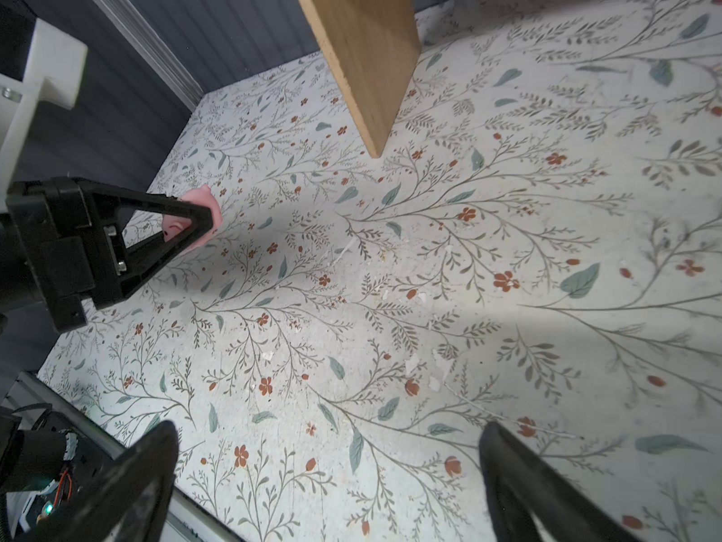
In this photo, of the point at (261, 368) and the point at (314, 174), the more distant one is the point at (314, 174).
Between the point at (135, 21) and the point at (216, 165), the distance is 44.5 cm.
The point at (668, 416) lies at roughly 20.5 cm from the camera.
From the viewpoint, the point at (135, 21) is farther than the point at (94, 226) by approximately 50.3 cm.
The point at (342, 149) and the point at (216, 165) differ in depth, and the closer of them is the point at (342, 149).
